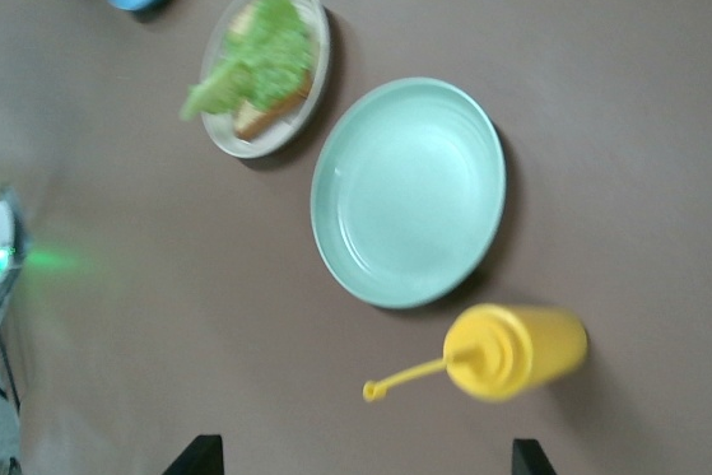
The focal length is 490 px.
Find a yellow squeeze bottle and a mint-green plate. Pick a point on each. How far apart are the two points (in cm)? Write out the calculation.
Yellow squeeze bottle: at (505, 350), depth: about 24.5 cm
Mint-green plate: at (408, 191), depth: about 44.7 cm
Difference across the image: about 12.0 cm
Depth difference = 44.7 - 24.5 = 20.2 cm
Total distance = sqrt(difference across the image^2 + depth difference^2) = sqrt(12.0^2 + 20.2^2) = 23.5 cm
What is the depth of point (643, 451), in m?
0.33
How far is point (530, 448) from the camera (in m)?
0.14
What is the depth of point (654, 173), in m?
0.34
